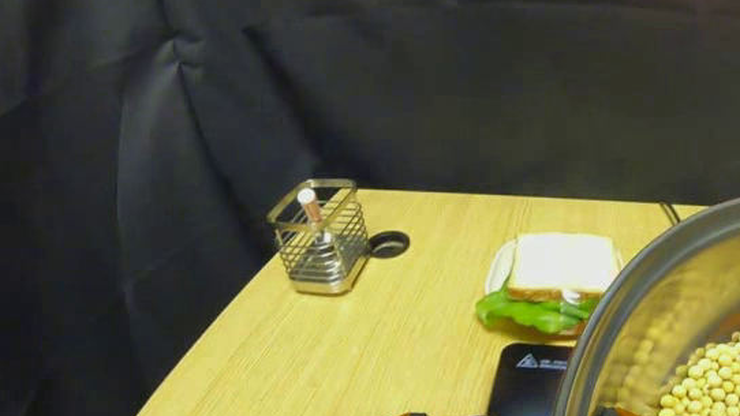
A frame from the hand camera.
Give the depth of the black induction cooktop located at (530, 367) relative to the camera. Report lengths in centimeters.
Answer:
about 27.8 centimeters
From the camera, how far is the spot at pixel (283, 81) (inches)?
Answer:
about 28.9 inches
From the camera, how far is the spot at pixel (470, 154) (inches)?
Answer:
about 26.6 inches
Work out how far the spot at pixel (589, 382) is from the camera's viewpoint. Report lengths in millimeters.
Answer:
about 98 millimeters
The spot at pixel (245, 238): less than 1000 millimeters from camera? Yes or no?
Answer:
yes
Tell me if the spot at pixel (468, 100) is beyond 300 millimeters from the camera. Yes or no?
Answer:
yes
